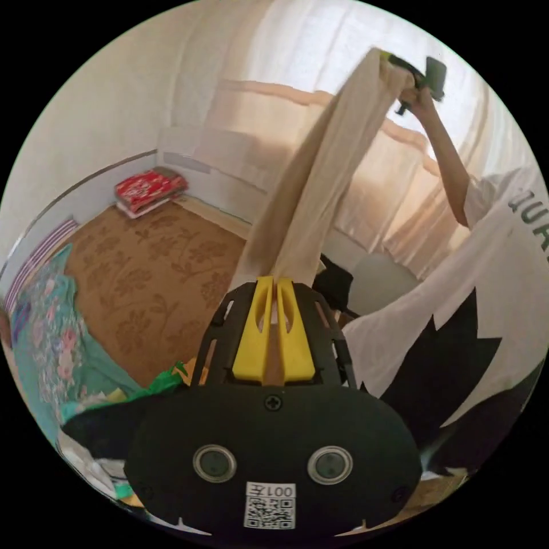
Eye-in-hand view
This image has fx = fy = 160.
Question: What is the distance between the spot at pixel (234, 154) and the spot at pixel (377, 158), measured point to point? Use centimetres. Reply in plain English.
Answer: About 91.4 cm, straight-line.

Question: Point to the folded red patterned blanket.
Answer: (150, 190)

